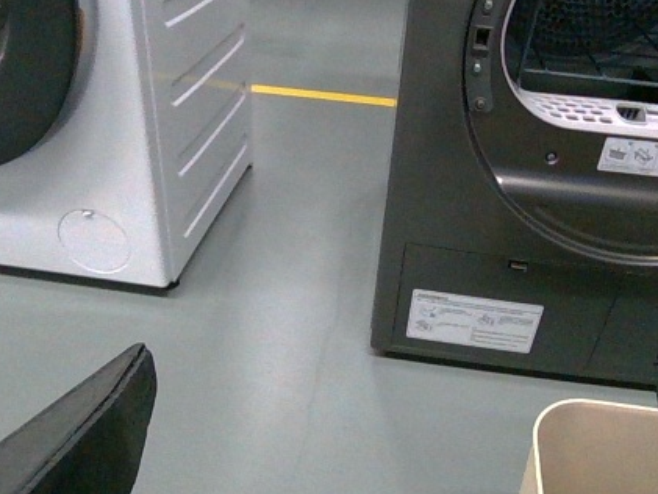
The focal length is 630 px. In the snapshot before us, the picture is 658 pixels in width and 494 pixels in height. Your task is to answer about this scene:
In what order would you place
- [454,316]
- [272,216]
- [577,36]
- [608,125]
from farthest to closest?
[272,216] > [577,36] > [454,316] > [608,125]

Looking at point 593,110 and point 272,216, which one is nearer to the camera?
point 593,110

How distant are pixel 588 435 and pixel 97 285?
76.9 cm

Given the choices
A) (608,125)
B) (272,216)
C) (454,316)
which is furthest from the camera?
(272,216)

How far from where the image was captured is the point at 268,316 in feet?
3.155

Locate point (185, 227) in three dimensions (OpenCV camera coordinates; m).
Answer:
(-0.237, -0.032, 1.037)

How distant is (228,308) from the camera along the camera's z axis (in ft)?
3.201

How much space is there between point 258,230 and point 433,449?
0.567 metres

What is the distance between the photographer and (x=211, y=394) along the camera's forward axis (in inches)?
32.35

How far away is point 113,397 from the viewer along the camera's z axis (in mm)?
83

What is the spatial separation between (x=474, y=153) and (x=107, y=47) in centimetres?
47.9

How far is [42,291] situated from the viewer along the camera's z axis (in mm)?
989

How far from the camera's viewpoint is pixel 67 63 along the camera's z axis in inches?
30.75

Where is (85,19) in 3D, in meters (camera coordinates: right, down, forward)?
(-0.296, -0.276, 0.764)

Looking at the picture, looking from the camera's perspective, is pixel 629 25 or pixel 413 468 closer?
pixel 413 468

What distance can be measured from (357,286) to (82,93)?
1.658ft

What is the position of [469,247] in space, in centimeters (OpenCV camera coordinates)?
(17.7, 0.1, 78.0)

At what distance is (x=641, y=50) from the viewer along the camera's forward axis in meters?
1.009

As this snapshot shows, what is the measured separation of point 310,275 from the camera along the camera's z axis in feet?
3.479

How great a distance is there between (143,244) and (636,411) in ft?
2.331

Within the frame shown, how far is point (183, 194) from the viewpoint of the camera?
1.011 m

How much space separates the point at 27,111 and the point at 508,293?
0.673m

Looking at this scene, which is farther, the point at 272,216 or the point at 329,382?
the point at 272,216
